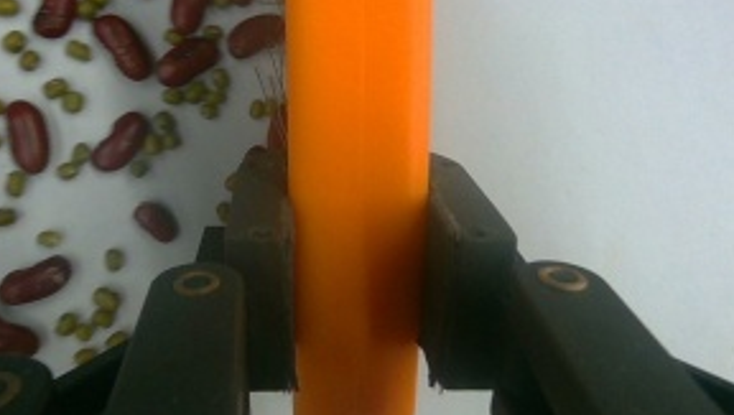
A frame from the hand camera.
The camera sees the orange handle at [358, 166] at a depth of 72 mm.
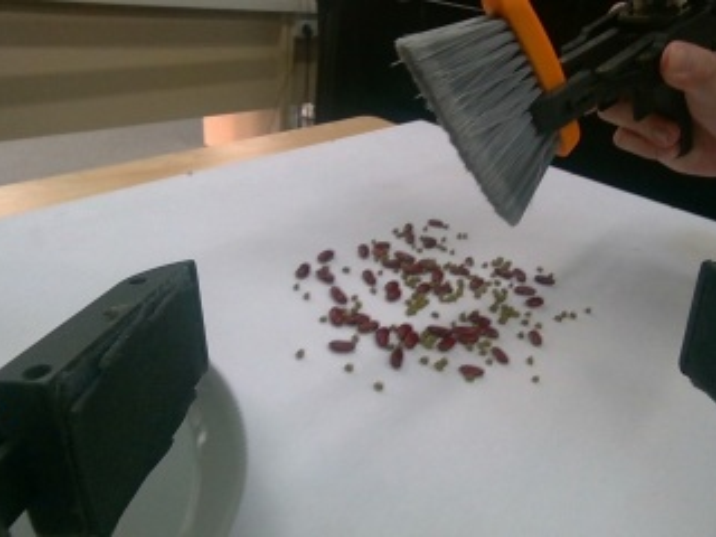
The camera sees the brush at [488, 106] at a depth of 273 mm.
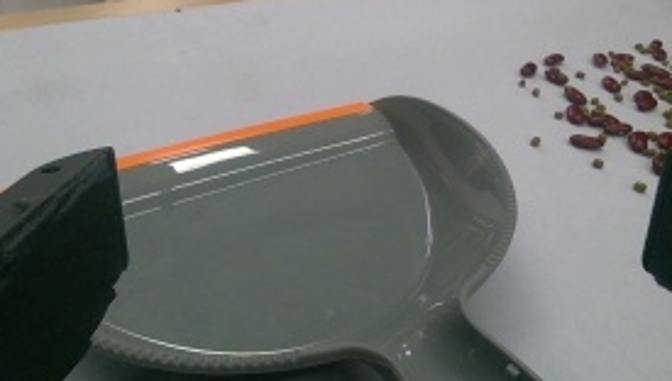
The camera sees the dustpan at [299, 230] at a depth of 201 mm.
